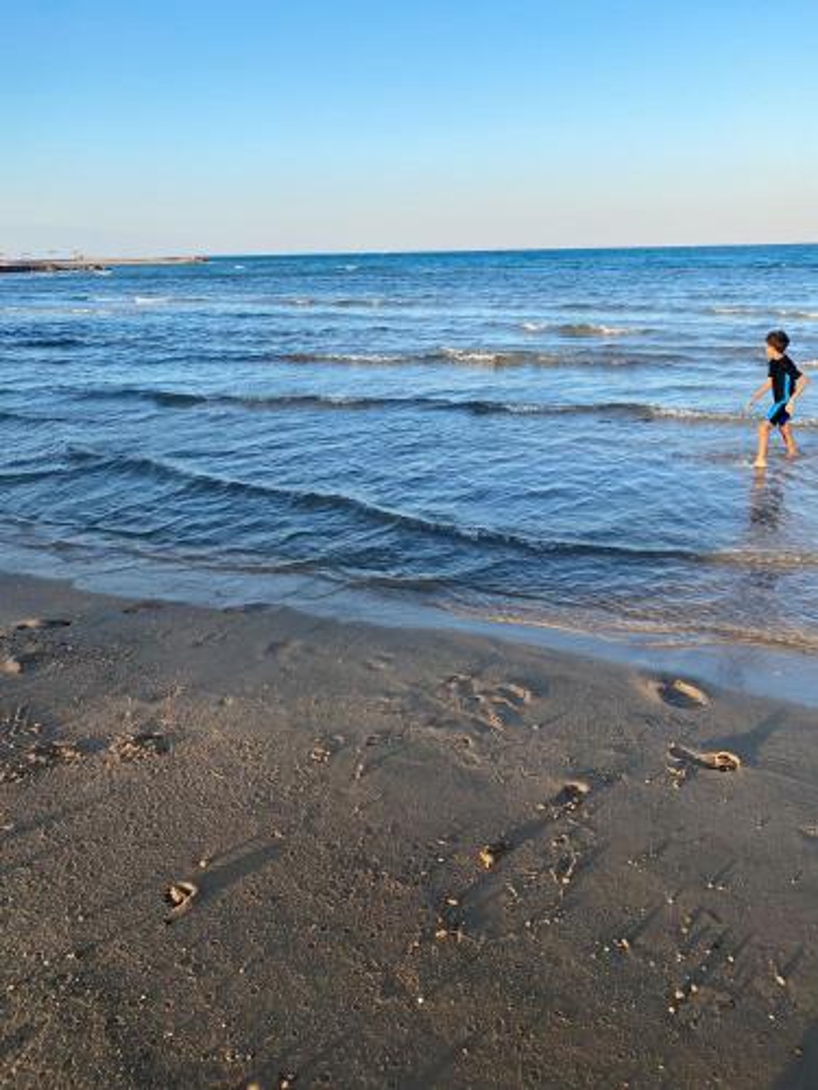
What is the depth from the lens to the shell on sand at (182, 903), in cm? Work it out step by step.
Opposite edges: (177, 882), (177, 918)
True size parallel to the image plane: about 15.5 cm
Apparent size = 918 - 882 = 36 px
Focal length: about 820 px
Depth = focal length * true size / apparent size = 820 * 15.5 / 36 = 353.1 cm
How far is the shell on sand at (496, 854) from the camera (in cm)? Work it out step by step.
Opposite edges: (480, 865), (507, 840)
True size parallel to the image plane: about 16.9 cm
Apparent size = sqrt((507 - 480)^2 + (865 - 840)^2) = 37 px
Depth = focal length * true size / apparent size = 820 * 16.9 / 37 = 374.5 cm
